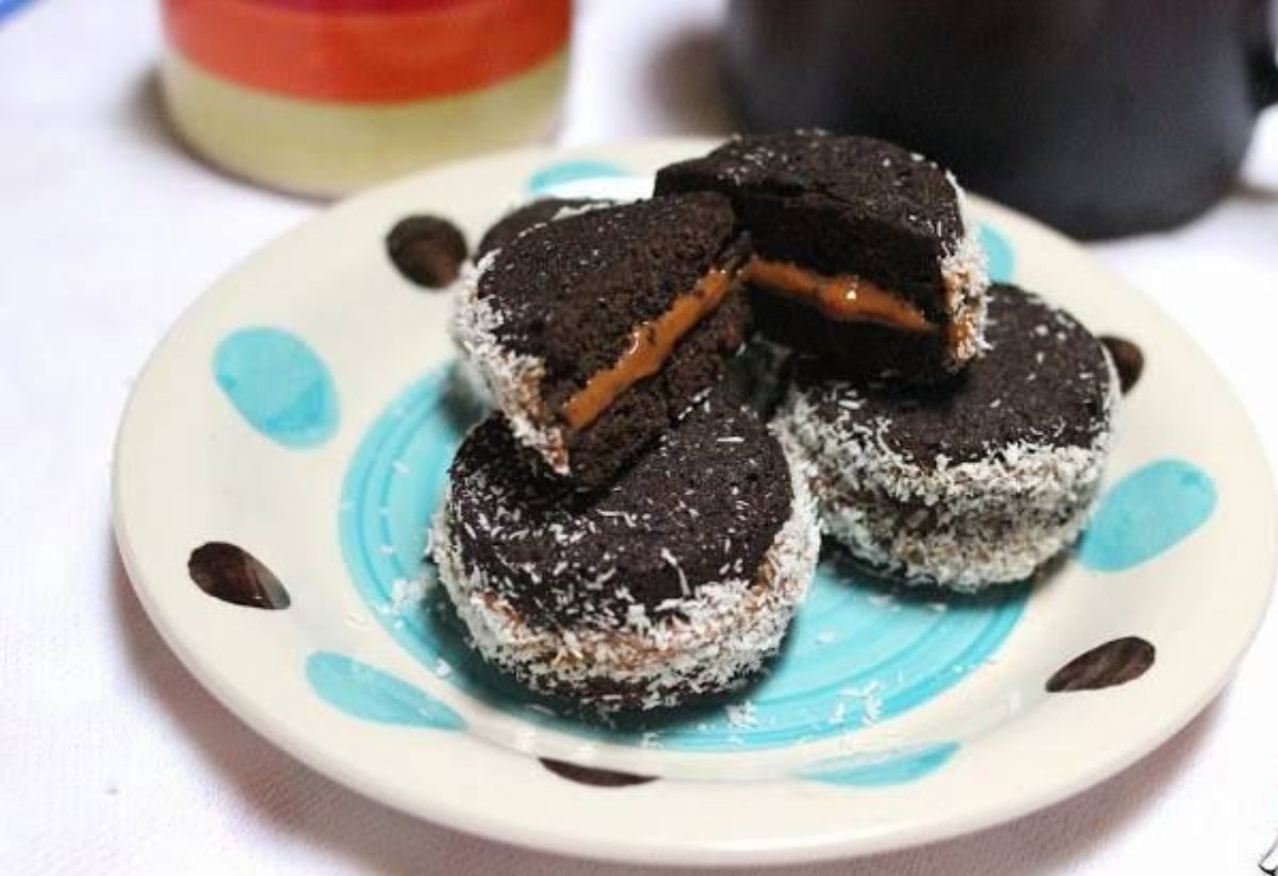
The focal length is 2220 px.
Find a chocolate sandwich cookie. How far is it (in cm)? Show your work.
Position in the image: (627, 563)
Opposite edges: (440, 575), (816, 548)
Span in pixels = sqrt((816 - 440)^2 + (575 - 548)^2) = 377 px
Real span ≈ 6.0 cm
Depth = focal length * real span / span in pixels = 2220 * 6.0 / 377 = 35.3 cm
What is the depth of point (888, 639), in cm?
38.1
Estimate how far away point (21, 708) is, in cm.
35.9
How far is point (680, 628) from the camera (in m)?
0.347
